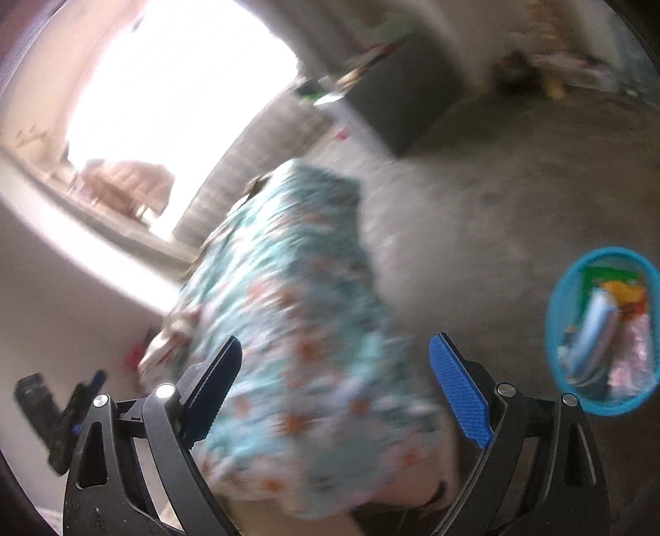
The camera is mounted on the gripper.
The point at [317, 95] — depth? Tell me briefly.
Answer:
Approximately 1345 mm.
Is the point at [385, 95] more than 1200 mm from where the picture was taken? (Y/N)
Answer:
N.
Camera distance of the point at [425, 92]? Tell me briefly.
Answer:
Maybe 924 mm.
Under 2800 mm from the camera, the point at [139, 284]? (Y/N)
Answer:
Y.
